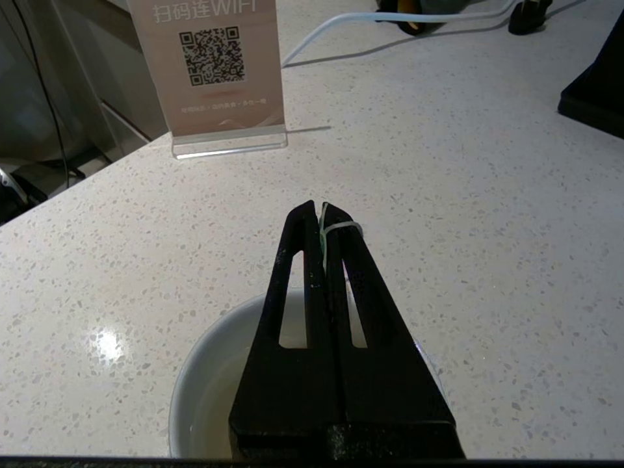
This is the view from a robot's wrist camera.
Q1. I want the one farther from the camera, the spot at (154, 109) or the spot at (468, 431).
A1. the spot at (154, 109)

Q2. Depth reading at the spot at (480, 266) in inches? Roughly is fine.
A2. about 11 inches

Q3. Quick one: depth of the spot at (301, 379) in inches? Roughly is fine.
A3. about 3 inches

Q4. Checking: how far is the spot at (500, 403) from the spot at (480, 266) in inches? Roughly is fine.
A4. about 3 inches

